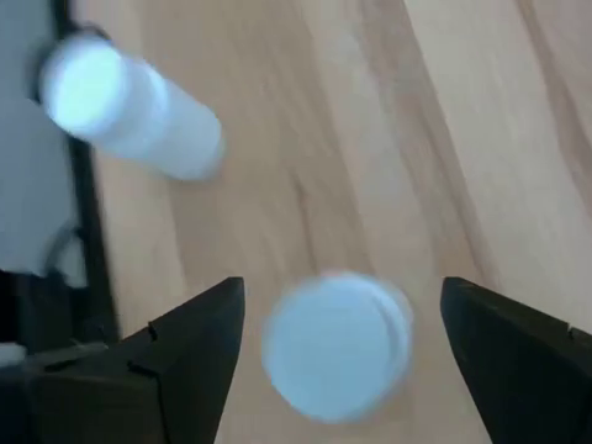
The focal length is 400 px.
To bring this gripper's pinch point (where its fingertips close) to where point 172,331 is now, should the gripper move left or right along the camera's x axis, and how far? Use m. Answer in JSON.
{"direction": "left", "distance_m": 0.035}

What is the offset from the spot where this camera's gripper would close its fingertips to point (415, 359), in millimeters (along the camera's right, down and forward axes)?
(36, 37, 53)

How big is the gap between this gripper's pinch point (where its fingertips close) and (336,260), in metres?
0.070

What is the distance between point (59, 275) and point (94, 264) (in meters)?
0.021

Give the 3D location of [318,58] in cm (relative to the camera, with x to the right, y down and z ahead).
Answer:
(1.1, -8.0, 19.5)

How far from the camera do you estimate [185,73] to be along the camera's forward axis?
0.726 ft

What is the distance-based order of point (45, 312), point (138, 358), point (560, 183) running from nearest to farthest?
point (138, 358) < point (560, 183) < point (45, 312)

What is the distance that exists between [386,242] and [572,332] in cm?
10.3

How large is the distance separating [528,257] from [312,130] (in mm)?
107

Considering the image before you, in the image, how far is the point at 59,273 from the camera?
0.668ft

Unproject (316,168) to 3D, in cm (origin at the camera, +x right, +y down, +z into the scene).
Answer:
(1.0, -2.5, 18.8)

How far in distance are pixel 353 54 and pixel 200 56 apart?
0.282 feet

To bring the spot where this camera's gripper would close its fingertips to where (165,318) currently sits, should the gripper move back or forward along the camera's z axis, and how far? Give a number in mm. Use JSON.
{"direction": "back", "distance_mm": 31}

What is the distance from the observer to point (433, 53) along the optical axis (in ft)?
0.579

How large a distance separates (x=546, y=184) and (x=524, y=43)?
6.1cm

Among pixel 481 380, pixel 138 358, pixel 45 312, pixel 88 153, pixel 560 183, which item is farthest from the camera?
pixel 88 153

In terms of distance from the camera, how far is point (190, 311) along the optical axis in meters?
0.082

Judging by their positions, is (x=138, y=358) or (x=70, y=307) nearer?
(x=138, y=358)

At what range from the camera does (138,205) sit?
0.219 meters

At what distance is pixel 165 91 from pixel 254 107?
54 millimetres

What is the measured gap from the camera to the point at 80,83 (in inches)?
5.65

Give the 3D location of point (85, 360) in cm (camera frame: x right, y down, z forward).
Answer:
(-3.3, 2.2, 6.3)

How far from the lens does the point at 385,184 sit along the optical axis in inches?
6.91

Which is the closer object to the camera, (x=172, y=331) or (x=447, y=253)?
(x=172, y=331)

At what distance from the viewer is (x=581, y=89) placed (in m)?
0.155

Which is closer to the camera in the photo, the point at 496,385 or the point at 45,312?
the point at 496,385

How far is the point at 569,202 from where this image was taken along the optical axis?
0.151 metres
